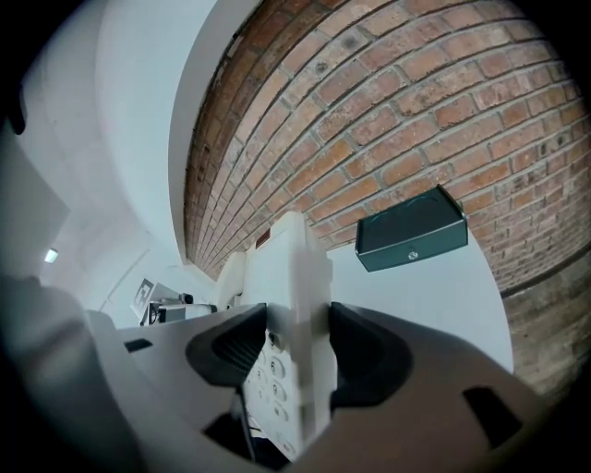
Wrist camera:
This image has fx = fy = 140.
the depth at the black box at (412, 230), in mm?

243 millimeters

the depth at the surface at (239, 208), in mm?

607 millimeters

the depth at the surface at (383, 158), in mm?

273 millimeters

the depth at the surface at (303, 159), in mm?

355 millimeters

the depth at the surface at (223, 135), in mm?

385 millimeters

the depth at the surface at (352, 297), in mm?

324 millimeters

